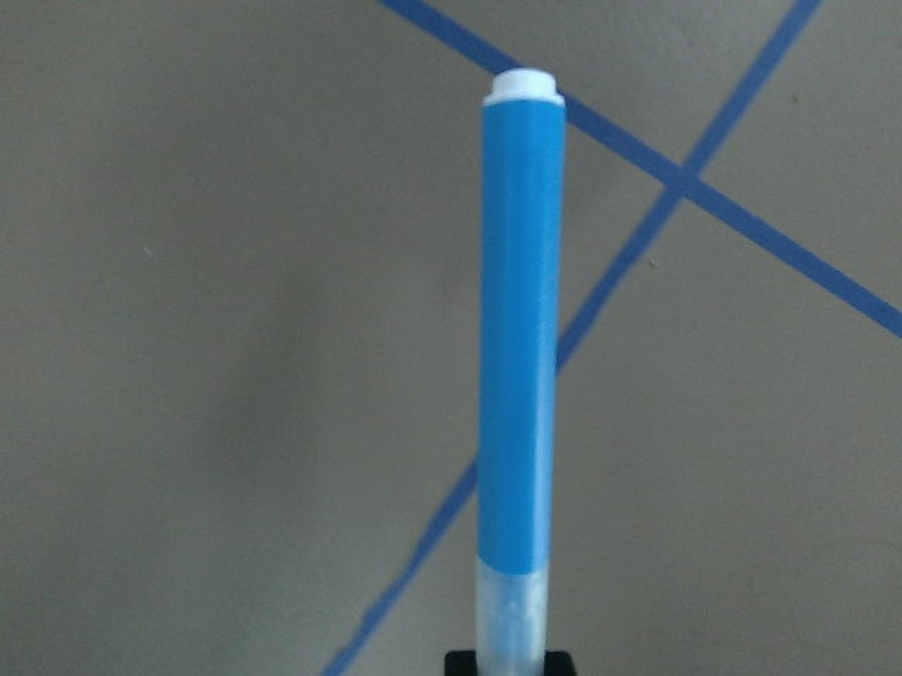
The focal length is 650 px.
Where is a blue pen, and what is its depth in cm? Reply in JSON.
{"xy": [524, 104], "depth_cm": 11.7}
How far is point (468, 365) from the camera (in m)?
0.309
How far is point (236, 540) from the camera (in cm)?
31.9
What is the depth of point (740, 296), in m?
0.308
